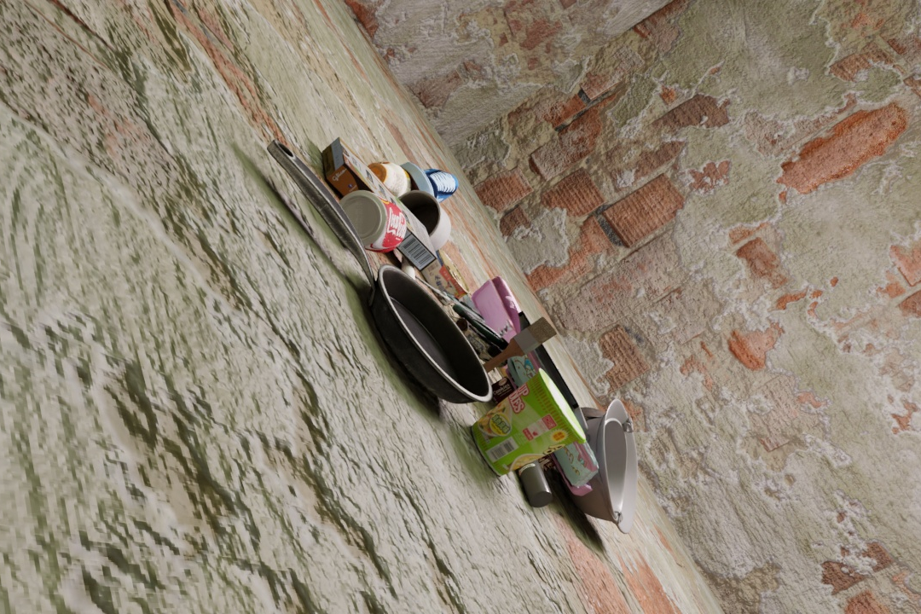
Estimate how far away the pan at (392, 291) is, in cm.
81.9
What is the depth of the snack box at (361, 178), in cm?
106.3
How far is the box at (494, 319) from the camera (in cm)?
134.5
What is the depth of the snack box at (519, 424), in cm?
113.9
